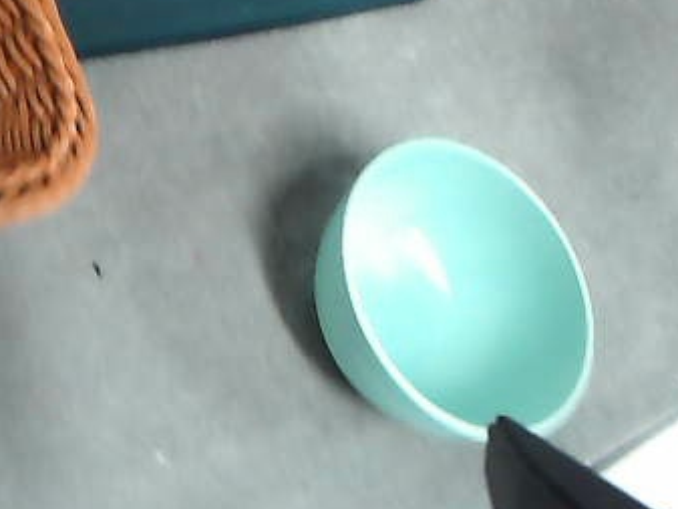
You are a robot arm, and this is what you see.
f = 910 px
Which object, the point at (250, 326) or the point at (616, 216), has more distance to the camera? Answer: the point at (616, 216)
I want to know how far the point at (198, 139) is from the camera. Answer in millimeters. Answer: 378mm
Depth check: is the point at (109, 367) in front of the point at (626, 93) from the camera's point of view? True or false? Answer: true
